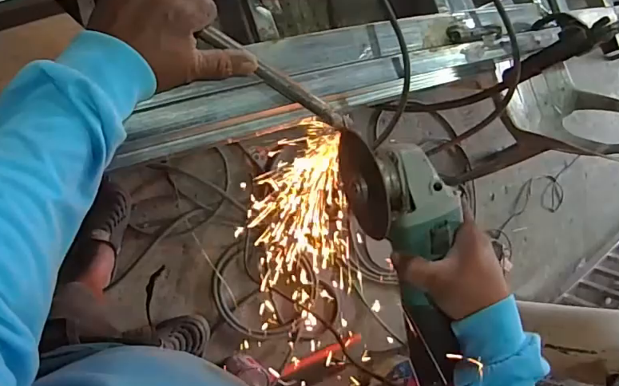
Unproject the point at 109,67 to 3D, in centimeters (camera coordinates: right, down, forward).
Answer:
(-14.9, -9.4, 33.8)

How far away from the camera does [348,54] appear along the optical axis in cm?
47.8

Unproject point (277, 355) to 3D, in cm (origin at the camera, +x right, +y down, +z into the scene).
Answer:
(-7.5, 43.0, 124.7)

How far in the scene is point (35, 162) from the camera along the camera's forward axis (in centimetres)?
27.4

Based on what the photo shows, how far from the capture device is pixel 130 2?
13.70 inches

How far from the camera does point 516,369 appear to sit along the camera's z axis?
0.39 m

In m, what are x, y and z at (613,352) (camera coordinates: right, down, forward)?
(0.784, 0.412, 1.028)

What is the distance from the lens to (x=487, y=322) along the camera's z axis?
42.1 cm

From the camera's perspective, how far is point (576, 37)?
52.7cm

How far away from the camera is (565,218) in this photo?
1.76 meters

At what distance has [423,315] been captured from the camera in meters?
0.47

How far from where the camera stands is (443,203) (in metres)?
0.43
